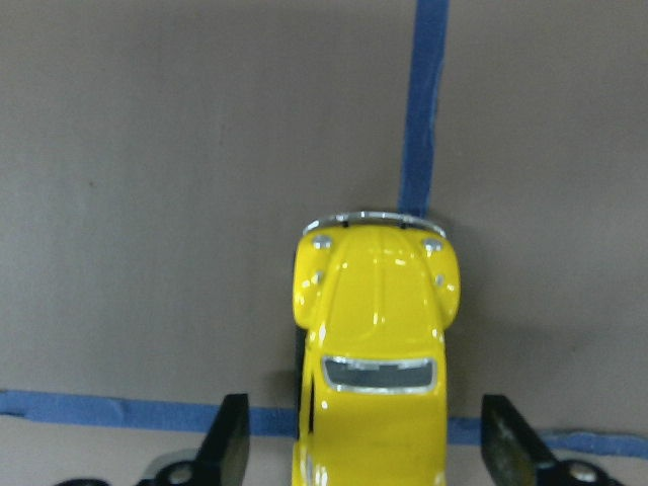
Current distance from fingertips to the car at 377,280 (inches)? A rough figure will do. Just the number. 2
